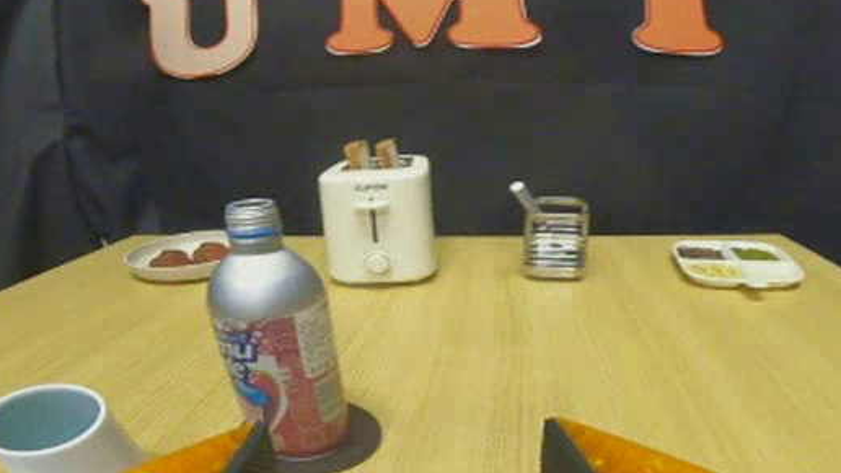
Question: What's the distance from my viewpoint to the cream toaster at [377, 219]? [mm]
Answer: 608

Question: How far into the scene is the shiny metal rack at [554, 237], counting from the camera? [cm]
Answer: 63.1

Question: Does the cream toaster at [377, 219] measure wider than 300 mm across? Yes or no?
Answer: no

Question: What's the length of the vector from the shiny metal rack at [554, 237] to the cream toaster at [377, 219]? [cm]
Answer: 22.2

